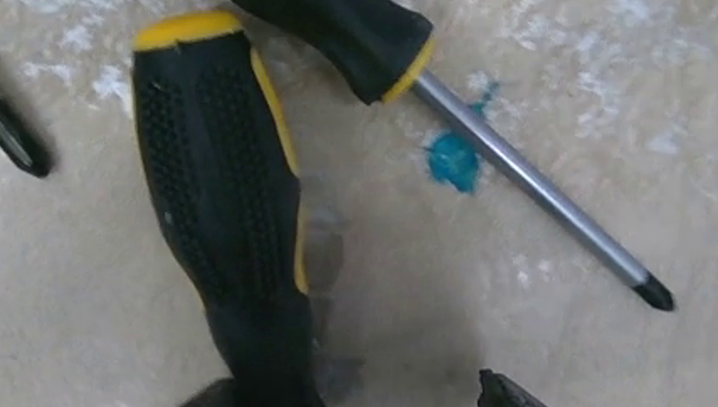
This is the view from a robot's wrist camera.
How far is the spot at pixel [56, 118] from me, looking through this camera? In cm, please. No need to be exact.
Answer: 13
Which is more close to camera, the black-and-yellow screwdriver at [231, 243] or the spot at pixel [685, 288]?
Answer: black-and-yellow screwdriver at [231, 243]
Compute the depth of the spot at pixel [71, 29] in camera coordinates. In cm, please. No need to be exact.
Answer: 13
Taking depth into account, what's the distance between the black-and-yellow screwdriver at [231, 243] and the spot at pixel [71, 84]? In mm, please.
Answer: 44
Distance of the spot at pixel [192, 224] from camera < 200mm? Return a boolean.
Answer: True
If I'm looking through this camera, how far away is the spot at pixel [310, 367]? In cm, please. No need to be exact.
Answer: 13
